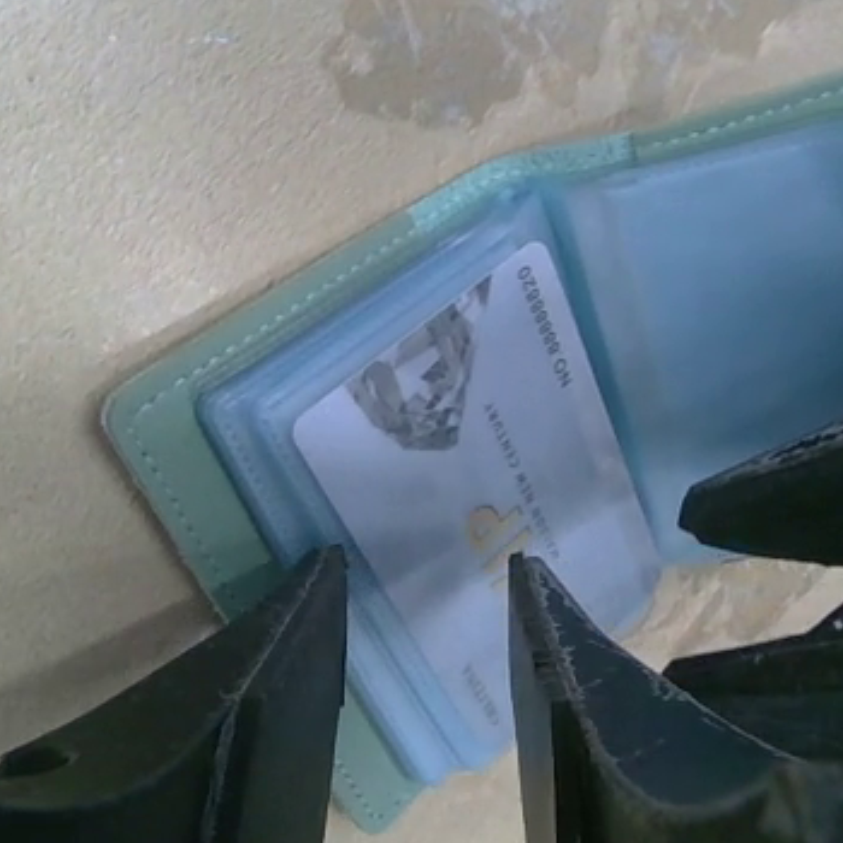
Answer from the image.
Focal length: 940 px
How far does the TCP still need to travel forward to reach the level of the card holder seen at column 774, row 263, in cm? 4.8 cm
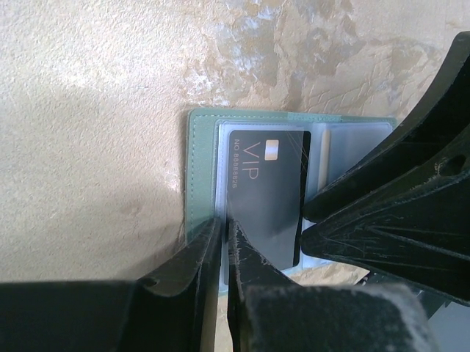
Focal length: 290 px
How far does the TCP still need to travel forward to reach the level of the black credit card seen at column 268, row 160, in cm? 2.9 cm
